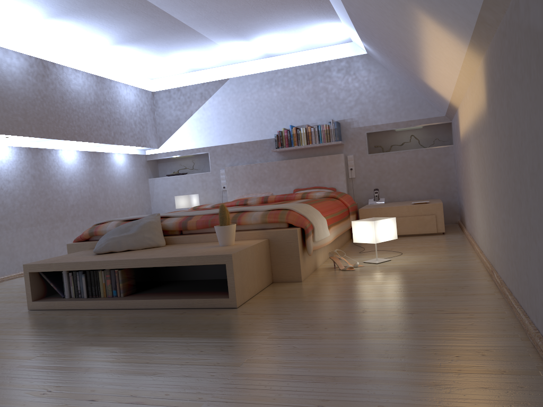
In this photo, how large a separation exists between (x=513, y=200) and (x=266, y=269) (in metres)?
1.63

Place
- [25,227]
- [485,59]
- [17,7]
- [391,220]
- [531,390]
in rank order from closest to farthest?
[531,390], [485,59], [391,220], [17,7], [25,227]

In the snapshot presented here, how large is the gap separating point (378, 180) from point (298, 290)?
334cm

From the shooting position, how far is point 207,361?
6.05 feet

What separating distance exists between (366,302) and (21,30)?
4.16 metres

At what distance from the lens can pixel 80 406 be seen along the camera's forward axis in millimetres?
1537

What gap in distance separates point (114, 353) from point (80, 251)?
1.71 meters

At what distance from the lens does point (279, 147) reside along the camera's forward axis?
610 centimetres

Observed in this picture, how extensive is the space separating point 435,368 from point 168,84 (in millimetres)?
6023

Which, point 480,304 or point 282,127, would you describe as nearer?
point 480,304

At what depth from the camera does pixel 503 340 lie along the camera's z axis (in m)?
1.76

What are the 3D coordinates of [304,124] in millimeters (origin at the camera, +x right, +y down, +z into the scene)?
(429, -1036, 6188)

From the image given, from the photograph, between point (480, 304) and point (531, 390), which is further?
point (480, 304)

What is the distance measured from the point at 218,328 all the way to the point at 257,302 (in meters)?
0.48

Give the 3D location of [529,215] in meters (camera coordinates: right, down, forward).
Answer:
(0.92, 0.04, 1.68)

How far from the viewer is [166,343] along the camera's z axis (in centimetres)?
212

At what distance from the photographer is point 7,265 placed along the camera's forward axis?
4.54 meters

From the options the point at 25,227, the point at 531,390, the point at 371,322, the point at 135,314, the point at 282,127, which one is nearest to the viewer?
the point at 531,390

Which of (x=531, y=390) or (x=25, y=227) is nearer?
(x=531, y=390)

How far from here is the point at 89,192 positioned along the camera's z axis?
574 centimetres

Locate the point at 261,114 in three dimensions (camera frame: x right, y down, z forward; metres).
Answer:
(-0.13, -1.21, 6.36)

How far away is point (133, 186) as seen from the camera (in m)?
6.61

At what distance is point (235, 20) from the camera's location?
4.80 metres
